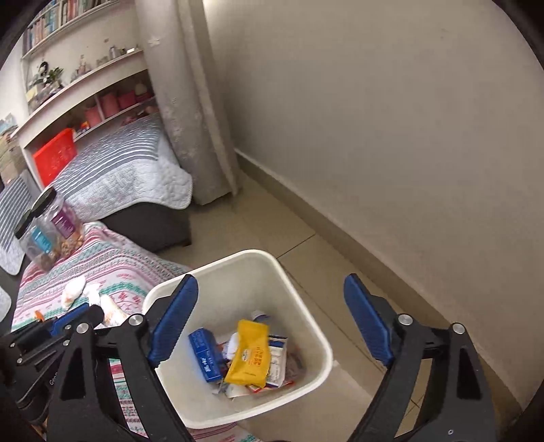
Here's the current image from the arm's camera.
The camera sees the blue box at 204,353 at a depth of 32.7 cm.
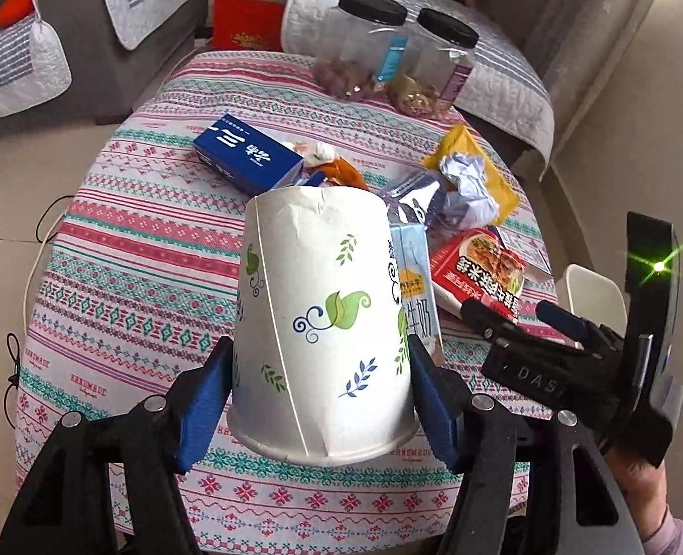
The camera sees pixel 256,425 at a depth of 9.0 cm.
